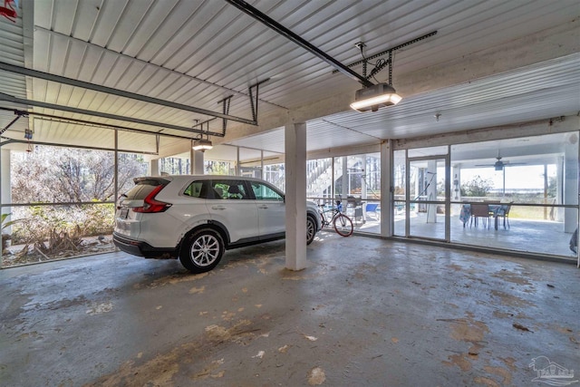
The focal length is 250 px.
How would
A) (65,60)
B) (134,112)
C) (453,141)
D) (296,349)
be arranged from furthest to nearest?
1. (453,141)
2. (134,112)
3. (65,60)
4. (296,349)

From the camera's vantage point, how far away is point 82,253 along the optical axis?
545 cm

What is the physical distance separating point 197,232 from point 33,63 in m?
2.78

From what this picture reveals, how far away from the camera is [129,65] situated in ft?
9.72

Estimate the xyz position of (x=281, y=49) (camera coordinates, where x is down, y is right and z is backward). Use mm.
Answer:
(-1517, -91, -2600)

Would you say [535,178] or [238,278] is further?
[535,178]

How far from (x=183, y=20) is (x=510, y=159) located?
7.15 metres

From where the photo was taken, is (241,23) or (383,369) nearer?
(383,369)

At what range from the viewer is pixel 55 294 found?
3.23 metres

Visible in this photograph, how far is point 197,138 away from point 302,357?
5.45m

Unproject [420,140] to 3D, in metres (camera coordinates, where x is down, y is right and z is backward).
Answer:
(-1.39, 3.44, -6.52)

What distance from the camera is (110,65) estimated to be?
9.68 feet

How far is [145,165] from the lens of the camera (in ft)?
35.4

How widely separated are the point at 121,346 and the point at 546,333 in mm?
3855

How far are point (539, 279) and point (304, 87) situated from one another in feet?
15.1

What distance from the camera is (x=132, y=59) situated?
280 cm

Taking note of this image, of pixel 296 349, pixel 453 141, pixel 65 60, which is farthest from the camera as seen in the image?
pixel 453 141

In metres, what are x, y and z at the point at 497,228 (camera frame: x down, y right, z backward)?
(0.92, 5.40, -6.43)

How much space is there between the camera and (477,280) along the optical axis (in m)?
3.70

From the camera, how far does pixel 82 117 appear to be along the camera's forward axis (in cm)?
509

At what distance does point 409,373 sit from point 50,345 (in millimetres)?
2954

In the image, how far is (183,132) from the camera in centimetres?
652

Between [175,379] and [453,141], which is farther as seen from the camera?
[453,141]
